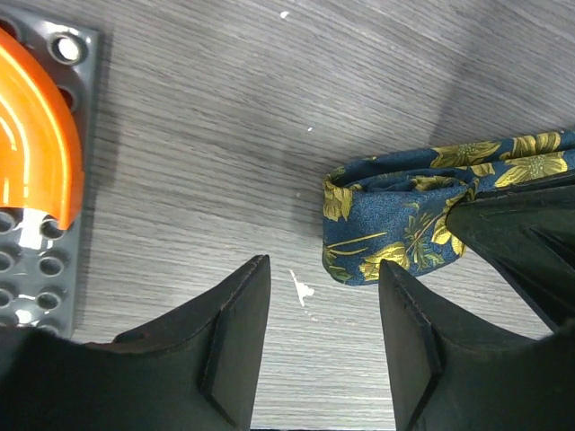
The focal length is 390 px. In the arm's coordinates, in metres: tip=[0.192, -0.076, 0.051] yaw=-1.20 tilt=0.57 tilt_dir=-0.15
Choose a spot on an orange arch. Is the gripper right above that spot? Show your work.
Orange arch: at (16, 168)
Where the gripper would land: (298, 225)
Gap right in the picture ≈ -0.095 m
Gap up in the picture ≈ 0.041 m
Picture right, in the arm's axes = (cos(yaw), sin(yaw)) = (cos(-1.20), sin(-1.20)) = (0.362, -0.932)
Picture up, in the arm's axes = (-sin(yaw), cos(yaw)) = (0.932, 0.362)
Move = gap right × picture right + gap up × picture up = -0.095 × (0.362, -0.932) + 0.041 × (0.932, 0.362) = (0.004, 0.103) m
Goal = tip + move = (0.192, -0.076) + (0.004, 0.103) = (0.196, 0.027) m
Distance to move = √(0.004² + 0.103²) = 0.103 m
Lined up (within 0.02 m)? 0.103 ≥ 0.02, so no
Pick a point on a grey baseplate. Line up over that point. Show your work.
Grey baseplate: at (13, 255)
Where the gripper would land: (298, 225)
Gap right in the picture ≈ -0.111 m
Gap up in the picture ≈ 0.005 m (measured parallel to the ground, though from here the point appears below the landing spot)
Picture right, in the arm's axes = (cos(yaw), sin(yaw)) = (cos(-1.20), sin(-1.20)) = (0.362, -0.932)
Picture up, in the arm's axes = (-sin(yaw), cos(yaw)) = (0.932, 0.362)
Move = gap right × picture right + gap up × picture up = -0.111 × (0.362, -0.932) + 0.005 × (0.932, 0.362) = (-0.036, 0.105) m
Goal = tip + move = (0.192, -0.076) + (-0.036, 0.105) = (0.156, 0.029) m
Distance to move = √((-0.036)² + 0.105²) = 0.111 m
Already lined up (within 0.02 m)? 0.111 ≥ 0.02, so no
